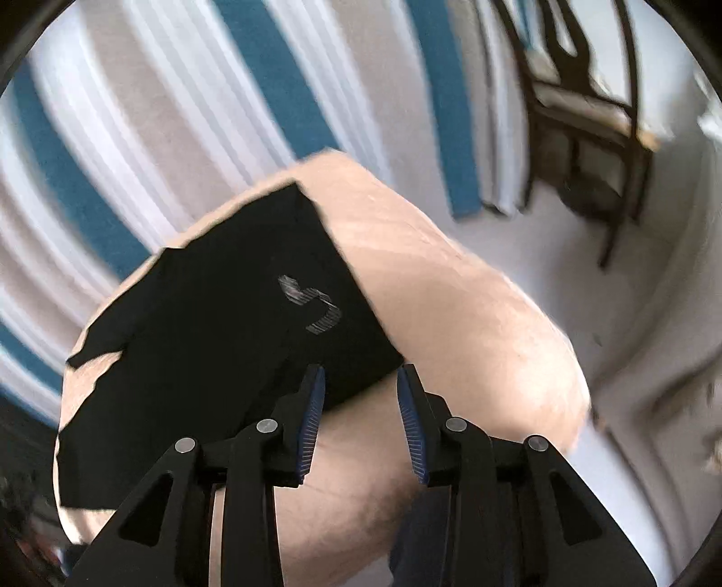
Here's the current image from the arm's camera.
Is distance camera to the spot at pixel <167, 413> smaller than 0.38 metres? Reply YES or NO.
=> YES
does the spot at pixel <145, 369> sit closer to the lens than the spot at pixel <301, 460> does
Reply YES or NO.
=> NO
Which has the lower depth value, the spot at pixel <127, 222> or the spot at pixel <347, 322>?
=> the spot at pixel <347, 322>
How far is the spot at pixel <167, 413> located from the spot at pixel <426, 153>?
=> roughly 0.686 metres
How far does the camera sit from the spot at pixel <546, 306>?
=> roughly 0.573 metres
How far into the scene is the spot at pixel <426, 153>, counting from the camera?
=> roughly 0.577 metres
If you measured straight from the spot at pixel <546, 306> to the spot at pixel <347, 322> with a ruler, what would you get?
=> roughly 0.606 metres
